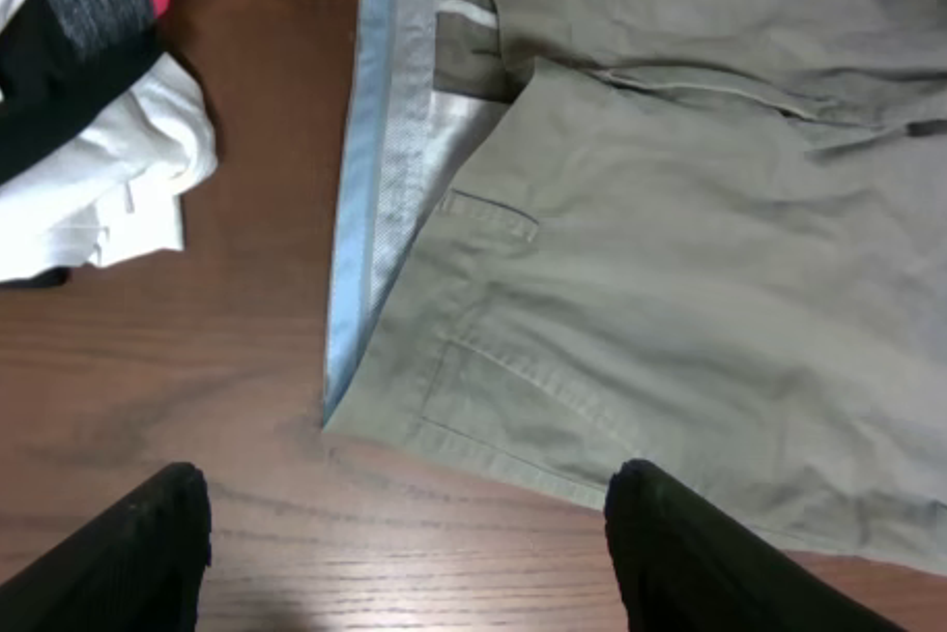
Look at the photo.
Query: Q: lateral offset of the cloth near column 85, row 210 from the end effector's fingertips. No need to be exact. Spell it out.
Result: Left: one hundred forty-two millimetres
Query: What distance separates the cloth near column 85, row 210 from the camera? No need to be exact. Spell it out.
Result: Two hundred ninety-two millimetres
